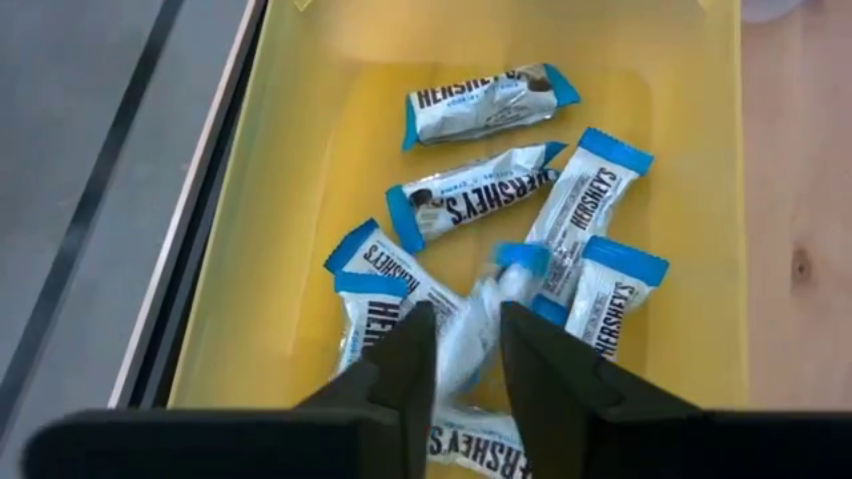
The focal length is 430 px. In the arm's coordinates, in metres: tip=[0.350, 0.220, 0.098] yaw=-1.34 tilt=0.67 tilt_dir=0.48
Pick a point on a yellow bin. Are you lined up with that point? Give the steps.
Yellow bin: pixel (253, 228)
Spot straight below the gripper: (488, 339)
Error right in the picture ~ -0.101 m
Error up in the picture ~ 0.048 m
Picture right, in the arm's axes = (cos(yaw), sin(yaw)) = (cos(-1.34), sin(-1.34)) = (0.229, -0.973)
Picture up, in the arm's axes = (-sin(yaw), cos(yaw)) = (0.973, 0.229)
Move = error right * picture right + error up * picture up = -0.101 * (0.229, -0.973) + 0.048 * (0.973, 0.229) = (0.024, 0.109) m
Goal = tip + move = (0.350, 0.220) + (0.024, 0.109) = (0.374, 0.329) m
Distance to move = sqrt(0.024**2 + 0.109**2) = 0.112 m
Lined up (within 0.02 m)? 0.112 >= 0.02, so no
